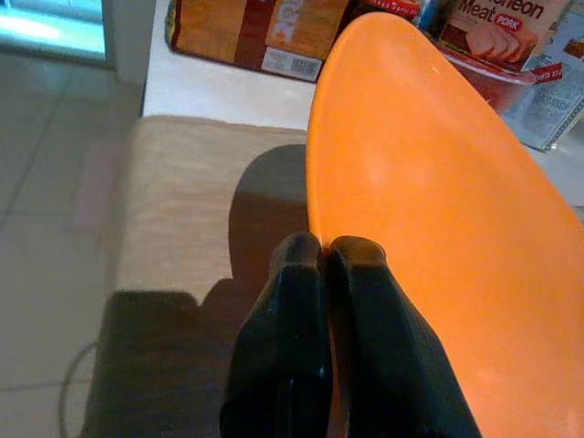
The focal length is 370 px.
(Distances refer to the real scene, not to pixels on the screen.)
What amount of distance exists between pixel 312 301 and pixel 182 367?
10.4cm

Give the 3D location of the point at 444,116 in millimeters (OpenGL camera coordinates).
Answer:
(89, 61, -214)

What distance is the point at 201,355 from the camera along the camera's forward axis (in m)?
0.15

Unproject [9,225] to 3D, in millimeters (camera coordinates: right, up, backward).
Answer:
(-779, -16, -987)

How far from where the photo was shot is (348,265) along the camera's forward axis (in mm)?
80

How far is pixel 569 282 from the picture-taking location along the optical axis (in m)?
0.23

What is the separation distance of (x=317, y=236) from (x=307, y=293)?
0.102ft

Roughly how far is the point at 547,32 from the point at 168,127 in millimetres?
338

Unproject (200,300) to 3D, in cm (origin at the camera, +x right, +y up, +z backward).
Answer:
(-4.5, -3.8, -17.2)

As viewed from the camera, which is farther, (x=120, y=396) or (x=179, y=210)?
(x=179, y=210)

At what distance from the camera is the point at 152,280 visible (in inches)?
6.82

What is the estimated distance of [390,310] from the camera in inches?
2.65

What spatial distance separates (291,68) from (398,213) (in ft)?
0.98

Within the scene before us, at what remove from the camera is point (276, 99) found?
365mm

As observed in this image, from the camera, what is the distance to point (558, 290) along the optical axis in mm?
220

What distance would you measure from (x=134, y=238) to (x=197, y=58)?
0.889 feet

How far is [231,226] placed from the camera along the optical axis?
0.21 m

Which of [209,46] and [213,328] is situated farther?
[209,46]

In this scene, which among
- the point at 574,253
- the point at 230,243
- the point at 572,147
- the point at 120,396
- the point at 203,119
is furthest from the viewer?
the point at 572,147

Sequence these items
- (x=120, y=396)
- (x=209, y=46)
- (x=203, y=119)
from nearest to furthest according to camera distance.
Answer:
(x=120, y=396), (x=203, y=119), (x=209, y=46)

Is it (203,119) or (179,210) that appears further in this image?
(203,119)

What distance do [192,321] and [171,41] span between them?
0.32 meters

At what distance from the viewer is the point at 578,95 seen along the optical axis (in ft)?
1.34
